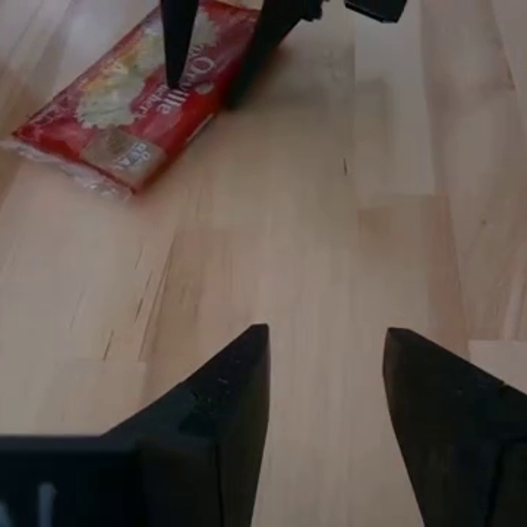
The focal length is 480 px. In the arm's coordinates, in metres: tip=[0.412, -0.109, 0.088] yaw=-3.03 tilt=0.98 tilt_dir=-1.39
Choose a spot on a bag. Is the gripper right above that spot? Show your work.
Bag: pixel (135, 109)
Where the gripper would land: (341, 455)
Error right in the image ≈ -0.110 m
Error up in the image ≈ 0.194 m
Image right, in the arm's axes = (cos(yaw), sin(yaw)) = (cos(-3.03), sin(-3.03)) = (-0.994, -0.111)
Image up, in the arm's axes = (-sin(yaw), cos(yaw)) = (0.111, -0.994)
Move = error right × image right + error up × image up = -0.110 × (-0.994, -0.111) + 0.194 × (0.111, -0.994) = (0.131, -0.181) m
Target = tip + move = (0.412, -0.109) + (0.131, -0.181) = (0.543, -0.290) m
Distance to move = √(0.131² + (-0.181)²) = 0.223 m
Lined up (within 0.02 m)? 0.223 ≥ 0.02, so no
